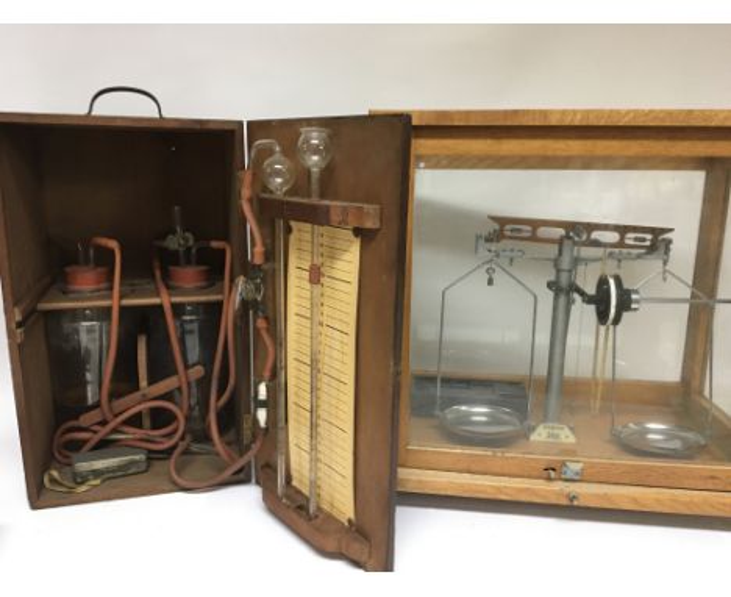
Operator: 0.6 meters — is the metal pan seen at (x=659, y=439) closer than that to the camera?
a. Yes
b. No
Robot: b. No
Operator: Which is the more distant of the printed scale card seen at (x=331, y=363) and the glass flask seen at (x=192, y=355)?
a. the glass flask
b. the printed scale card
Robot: a. the glass flask
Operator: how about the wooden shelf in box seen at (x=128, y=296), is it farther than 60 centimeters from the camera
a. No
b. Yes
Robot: b. Yes
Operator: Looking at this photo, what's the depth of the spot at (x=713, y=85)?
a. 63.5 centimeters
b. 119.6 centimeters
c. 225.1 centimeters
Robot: b. 119.6 centimeters
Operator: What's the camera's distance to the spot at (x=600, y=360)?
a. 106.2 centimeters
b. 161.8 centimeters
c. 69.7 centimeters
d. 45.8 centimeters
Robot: a. 106.2 centimeters
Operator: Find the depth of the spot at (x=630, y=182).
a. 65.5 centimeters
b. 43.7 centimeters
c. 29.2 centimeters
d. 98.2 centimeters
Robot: d. 98.2 centimeters
